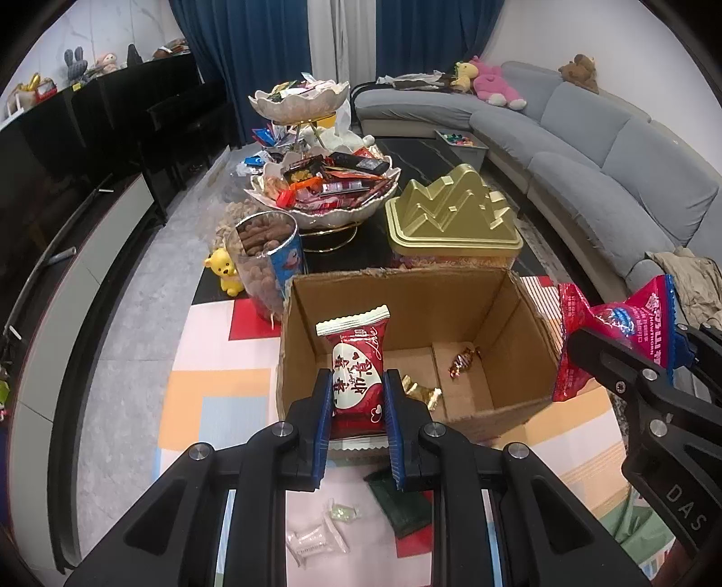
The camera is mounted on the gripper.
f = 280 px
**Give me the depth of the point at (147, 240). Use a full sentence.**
Seen from the camera, the point at (147, 240) lies at a depth of 1.266 metres.

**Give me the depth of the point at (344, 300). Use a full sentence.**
Seen from the camera, the point at (344, 300) lies at a depth of 0.289 metres.

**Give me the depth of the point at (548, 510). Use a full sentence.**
Seen from the camera, the point at (548, 510) lies at a depth of 0.045 metres.

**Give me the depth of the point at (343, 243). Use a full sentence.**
Seen from the camera, the point at (343, 243) lies at a depth of 0.523 metres.

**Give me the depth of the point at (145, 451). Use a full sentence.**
Seen from the camera, the point at (145, 451) lies at a depth of 0.628 metres.

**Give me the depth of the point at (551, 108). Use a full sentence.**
Seen from the camera, the point at (551, 108) lies at a depth of 1.212 metres.

